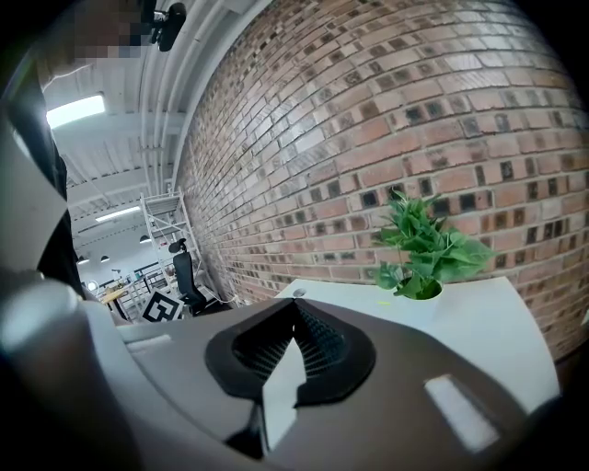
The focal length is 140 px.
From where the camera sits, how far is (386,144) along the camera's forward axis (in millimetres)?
290

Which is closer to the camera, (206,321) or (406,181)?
(206,321)

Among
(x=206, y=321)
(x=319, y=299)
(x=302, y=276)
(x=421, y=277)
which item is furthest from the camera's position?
(x=302, y=276)

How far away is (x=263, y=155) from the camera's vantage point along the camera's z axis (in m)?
0.562

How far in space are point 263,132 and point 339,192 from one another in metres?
0.430

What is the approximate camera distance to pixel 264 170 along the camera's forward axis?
58.7 centimetres

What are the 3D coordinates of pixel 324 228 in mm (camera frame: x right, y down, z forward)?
(106, -13, 489)

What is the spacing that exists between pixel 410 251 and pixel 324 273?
0.372 metres

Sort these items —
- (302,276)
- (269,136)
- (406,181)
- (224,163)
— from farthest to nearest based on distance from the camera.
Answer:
(224,163)
(302,276)
(269,136)
(406,181)

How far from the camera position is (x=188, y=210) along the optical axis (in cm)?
182.3

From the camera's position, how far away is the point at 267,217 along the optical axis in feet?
2.186

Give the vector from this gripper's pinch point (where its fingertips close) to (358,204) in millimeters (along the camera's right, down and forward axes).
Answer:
(197, -136, 284)

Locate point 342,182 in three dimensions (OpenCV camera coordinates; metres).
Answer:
(0.147, -0.152, 0.399)

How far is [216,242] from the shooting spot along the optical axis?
49.69 inches

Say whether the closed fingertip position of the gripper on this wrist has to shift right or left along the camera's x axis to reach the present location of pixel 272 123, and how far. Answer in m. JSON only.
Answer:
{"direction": "left", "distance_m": 0.083}

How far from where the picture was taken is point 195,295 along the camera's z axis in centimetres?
129.3

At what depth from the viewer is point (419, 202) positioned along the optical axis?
219 mm

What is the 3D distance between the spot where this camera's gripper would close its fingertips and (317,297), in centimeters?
41.9

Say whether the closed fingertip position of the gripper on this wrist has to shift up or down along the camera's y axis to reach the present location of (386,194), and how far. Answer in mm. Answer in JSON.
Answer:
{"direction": "up", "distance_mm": 156}

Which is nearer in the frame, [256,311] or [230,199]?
[256,311]

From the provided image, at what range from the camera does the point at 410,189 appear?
289mm

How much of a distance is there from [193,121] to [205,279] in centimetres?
231.1

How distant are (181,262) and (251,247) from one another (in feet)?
3.977

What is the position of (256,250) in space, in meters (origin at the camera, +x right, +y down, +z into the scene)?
(-0.233, 0.111, 0.820)

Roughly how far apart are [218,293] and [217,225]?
1574 mm

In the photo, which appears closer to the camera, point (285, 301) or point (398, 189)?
point (285, 301)

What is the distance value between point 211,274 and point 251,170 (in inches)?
76.91
